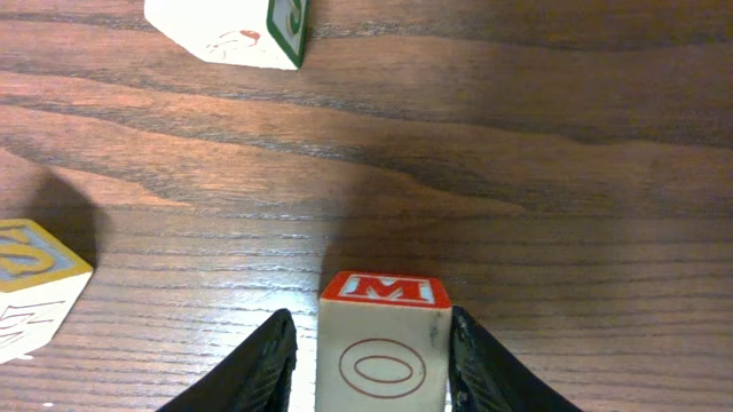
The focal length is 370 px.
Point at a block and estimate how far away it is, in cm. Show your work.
Pixel: (383, 310)
Endpoints: (317, 341), (447, 344)
Size in the image = sqrt((447 - 317)^2 + (344 - 341)^2) = 130 px
True size: about 3.0 cm
Distance = focal length * true size / size in the image = 370 * 3.0 / 130 = 8.5 cm
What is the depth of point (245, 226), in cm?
11.7
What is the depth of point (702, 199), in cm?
10.4
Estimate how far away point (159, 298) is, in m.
0.12
